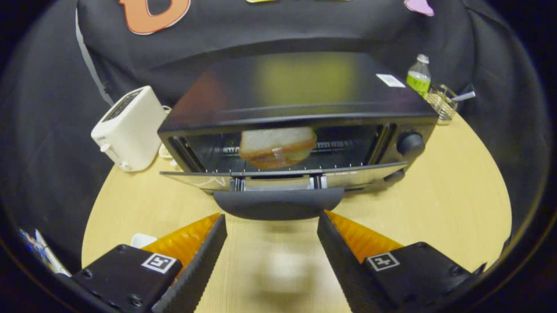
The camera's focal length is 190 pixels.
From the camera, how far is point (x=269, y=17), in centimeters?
Roughly 43.6 cm
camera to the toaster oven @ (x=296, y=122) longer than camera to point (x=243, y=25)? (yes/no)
No
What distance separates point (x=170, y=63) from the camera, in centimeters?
Roughly 51.3 cm
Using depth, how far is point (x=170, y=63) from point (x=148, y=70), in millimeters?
Roughly 105 mm
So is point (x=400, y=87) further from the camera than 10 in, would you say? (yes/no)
No
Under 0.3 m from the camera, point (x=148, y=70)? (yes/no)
No
